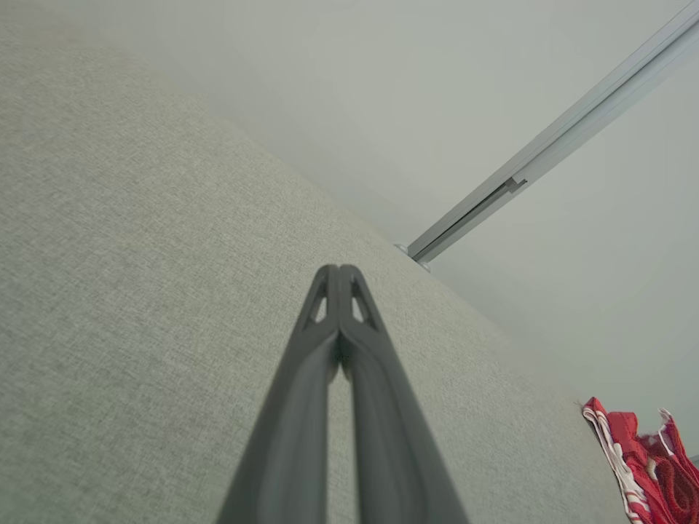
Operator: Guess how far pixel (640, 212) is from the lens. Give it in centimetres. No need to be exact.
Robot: 67 cm
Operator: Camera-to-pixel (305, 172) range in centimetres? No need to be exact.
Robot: 74 cm
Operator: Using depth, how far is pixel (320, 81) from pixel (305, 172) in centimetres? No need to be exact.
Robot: 18 cm
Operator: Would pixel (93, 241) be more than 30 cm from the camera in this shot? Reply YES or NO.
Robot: NO
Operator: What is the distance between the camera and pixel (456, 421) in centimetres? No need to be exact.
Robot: 31 cm
